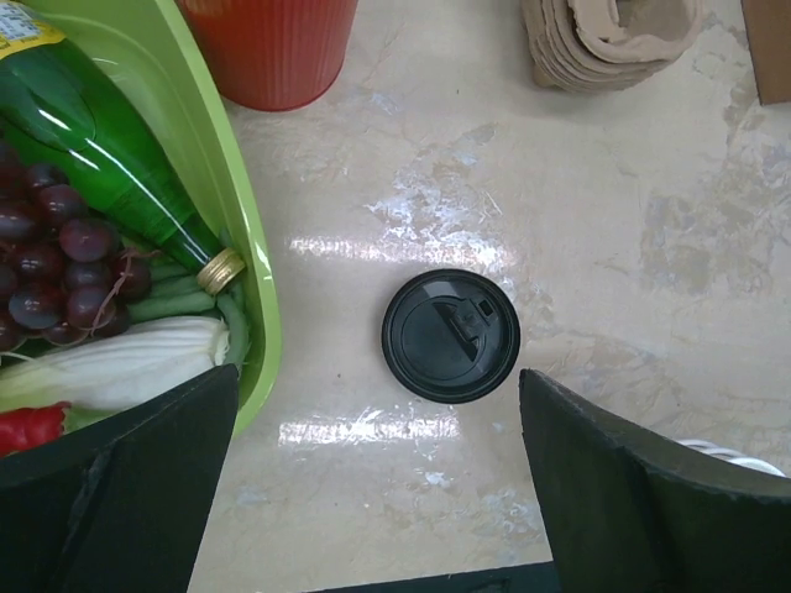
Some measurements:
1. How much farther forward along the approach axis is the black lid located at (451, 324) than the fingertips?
Looks like 133 mm.
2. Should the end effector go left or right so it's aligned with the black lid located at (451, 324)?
For the black lid located at (451, 324), it's right.
